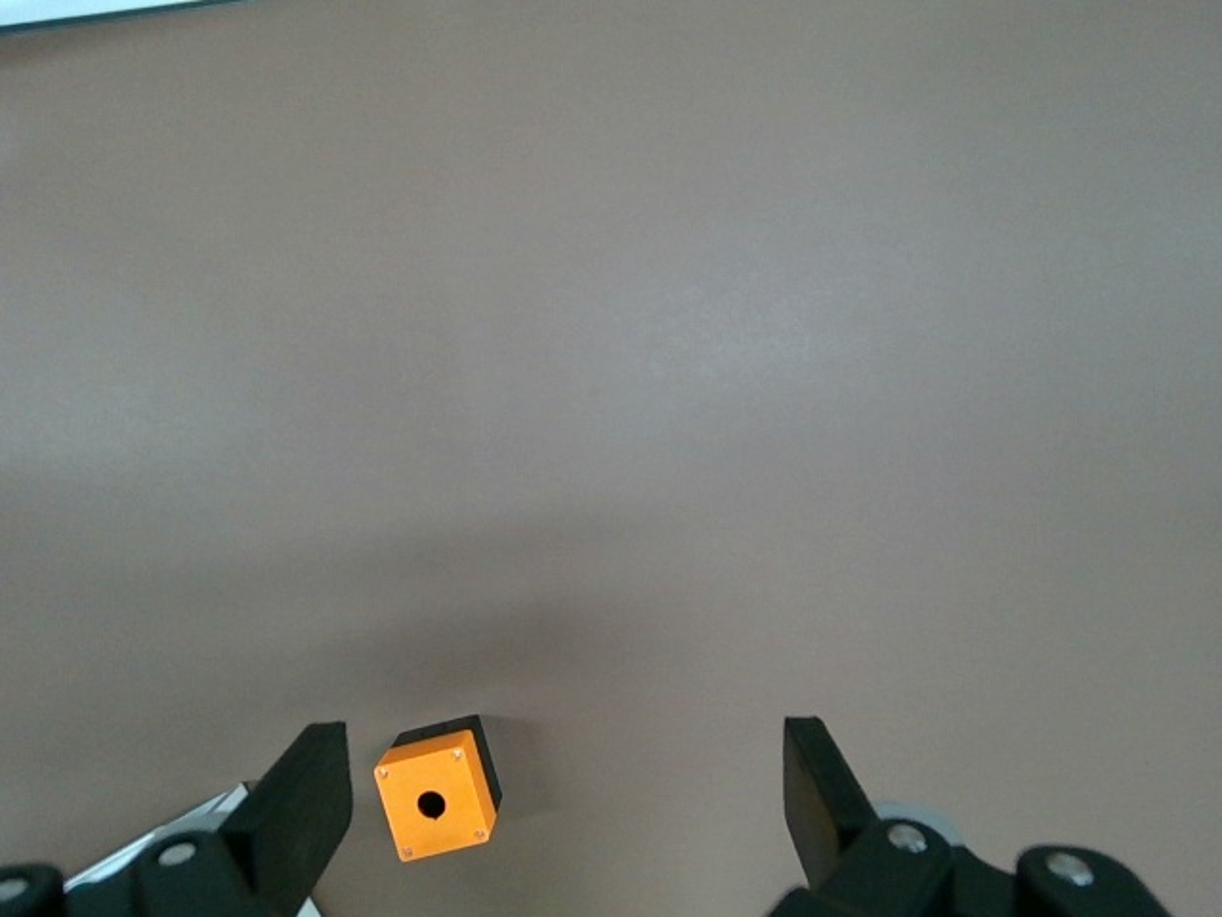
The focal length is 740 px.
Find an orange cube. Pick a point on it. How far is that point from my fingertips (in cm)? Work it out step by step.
Where the fingertips would meet: pixel (567, 730), depth ~ 16.4 cm
Orange cube: pixel (440, 789), depth ~ 56.1 cm
Forward = object depth - fingertip depth = 56.1 - 16.4 = 39.7 cm
Right of the fingertips ~ -12.3 cm
Down from the fingertips ~ 19.1 cm
Total distance = sqrt(forward**2 + right**2 + down**2) = sqrt(39.7**2 + (-12.3)**2 + 19.1**2) = 45.7 cm
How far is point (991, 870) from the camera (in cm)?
10.5
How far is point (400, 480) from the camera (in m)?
0.607
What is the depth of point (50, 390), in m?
0.608
